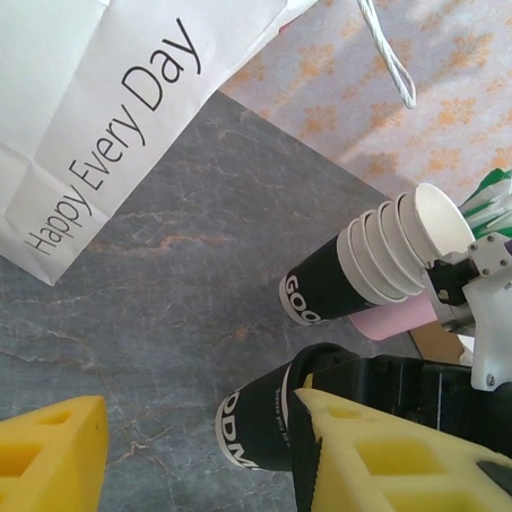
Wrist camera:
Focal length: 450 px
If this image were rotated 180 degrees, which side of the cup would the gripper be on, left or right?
right
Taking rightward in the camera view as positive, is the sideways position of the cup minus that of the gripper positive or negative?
positive
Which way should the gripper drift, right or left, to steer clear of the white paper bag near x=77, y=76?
right
